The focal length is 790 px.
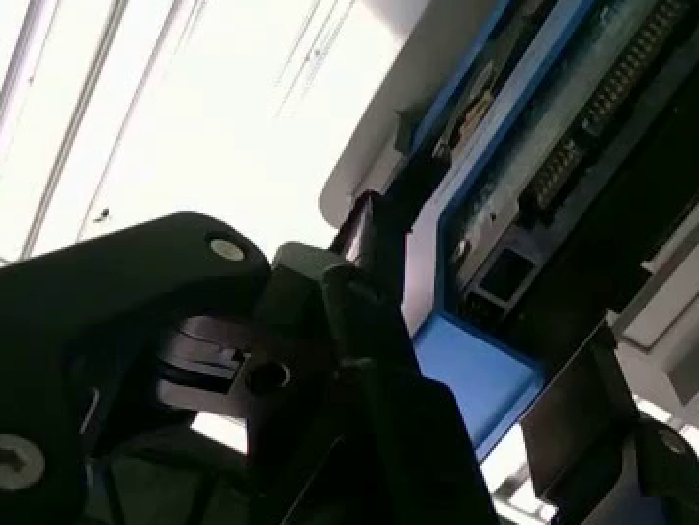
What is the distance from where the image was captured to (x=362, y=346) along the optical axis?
0.332 feet

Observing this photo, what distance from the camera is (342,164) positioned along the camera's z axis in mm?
275

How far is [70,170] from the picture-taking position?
0.962 ft

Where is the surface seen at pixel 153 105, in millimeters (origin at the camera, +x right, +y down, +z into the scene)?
(-66, -53, 280)

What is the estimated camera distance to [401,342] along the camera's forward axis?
0.107 m

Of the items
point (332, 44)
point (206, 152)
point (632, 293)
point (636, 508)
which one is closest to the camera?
point (636, 508)

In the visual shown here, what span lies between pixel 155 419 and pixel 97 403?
0.057 ft

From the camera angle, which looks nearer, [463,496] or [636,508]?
[463,496]

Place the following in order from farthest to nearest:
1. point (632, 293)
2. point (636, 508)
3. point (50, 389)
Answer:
1. point (632, 293)
2. point (636, 508)
3. point (50, 389)

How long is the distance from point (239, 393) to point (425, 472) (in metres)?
0.037

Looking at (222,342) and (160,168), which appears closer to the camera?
(222,342)

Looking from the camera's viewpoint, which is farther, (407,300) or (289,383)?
(407,300)

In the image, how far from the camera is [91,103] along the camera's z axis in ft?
0.925

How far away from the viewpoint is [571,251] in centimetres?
11.7

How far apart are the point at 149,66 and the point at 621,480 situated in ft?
0.717

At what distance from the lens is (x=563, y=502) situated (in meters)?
0.123

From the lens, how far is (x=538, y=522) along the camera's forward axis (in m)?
0.341

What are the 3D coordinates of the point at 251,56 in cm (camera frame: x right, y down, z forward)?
(-3.2, -6.7, 26.9)

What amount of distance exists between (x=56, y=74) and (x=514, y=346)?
213 millimetres

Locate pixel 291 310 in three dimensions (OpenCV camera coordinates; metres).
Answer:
(-0.008, 0.007, 0.112)

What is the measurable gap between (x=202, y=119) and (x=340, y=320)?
189 millimetres

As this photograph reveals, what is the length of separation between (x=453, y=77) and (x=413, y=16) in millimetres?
30

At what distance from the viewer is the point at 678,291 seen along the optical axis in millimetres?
268
